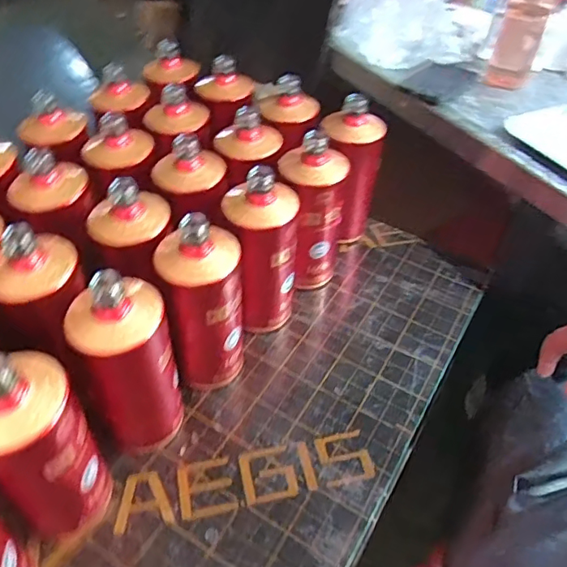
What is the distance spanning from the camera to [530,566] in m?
0.360

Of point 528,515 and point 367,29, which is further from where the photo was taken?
point 367,29

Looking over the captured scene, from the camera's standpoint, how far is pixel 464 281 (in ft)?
2.449

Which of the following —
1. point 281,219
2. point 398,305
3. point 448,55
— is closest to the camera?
point 281,219

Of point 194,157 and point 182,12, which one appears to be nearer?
point 194,157

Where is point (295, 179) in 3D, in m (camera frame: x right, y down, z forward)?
(0.014, -0.119, 0.601)

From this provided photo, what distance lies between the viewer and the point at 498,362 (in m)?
1.063

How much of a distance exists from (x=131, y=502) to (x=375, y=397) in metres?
0.282

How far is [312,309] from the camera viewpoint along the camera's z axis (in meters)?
0.708

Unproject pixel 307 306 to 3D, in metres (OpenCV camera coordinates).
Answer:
(0.033, 0.030, 0.707)

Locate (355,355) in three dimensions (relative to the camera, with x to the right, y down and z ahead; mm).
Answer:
(88, 88, 642)

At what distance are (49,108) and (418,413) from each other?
0.596 metres

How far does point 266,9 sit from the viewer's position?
1.195 metres

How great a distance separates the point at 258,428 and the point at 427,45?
70.5cm

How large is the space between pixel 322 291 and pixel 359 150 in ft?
0.632

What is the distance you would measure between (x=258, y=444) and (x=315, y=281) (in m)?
0.245

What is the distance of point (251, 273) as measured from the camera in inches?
25.52

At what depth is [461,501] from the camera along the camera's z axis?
1.046 meters

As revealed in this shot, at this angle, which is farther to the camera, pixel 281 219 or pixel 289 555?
pixel 281 219

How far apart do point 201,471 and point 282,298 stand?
0.223m

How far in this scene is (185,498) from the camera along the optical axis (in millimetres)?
516

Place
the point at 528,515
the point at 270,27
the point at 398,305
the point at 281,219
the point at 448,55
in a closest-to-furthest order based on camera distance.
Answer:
the point at 528,515
the point at 281,219
the point at 398,305
the point at 448,55
the point at 270,27

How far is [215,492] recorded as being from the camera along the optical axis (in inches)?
20.43
